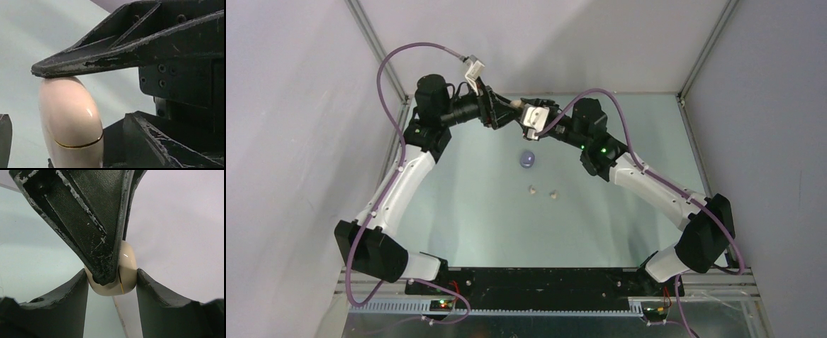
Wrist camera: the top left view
Operator: Can you tell how far the cream case at (70, 132) is from the camera, in inches? Round it.
Robot: around 5 in
Operator: Can you tell how far the point at (203, 99) is from the camera, in inches? Round it.
Robot: around 7 in
Operator: Can you tell how far the point at (157, 72) is from the camera, in inches? Round it.
Robot: around 8 in
Operator: Can you tell how far the point at (221, 65) is from the camera, in inches? Round it.
Robot: around 7 in
